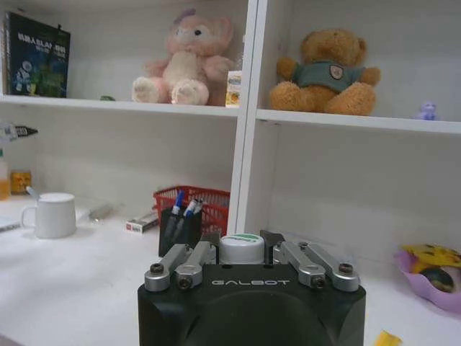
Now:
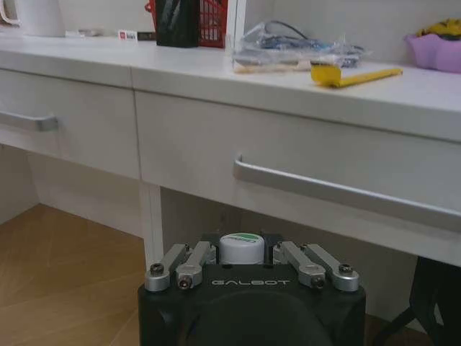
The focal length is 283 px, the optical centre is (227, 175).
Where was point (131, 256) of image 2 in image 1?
out of view
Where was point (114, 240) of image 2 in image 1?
out of view
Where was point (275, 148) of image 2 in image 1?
out of view
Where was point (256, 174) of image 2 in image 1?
out of view
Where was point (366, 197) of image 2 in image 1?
out of view
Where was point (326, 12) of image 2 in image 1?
[321, 215]
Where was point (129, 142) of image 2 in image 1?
out of view
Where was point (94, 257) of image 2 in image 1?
out of view
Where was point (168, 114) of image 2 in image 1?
out of view
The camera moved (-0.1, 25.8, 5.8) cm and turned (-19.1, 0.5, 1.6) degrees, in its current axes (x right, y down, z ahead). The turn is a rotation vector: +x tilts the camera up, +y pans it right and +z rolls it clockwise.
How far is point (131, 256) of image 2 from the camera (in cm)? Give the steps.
In image 1: out of view, so can't triangulate
Depth by eye ~ 106.6 cm
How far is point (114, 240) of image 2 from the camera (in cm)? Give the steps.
In image 1: out of view, so can't triangulate
Depth by eye ~ 113.1 cm
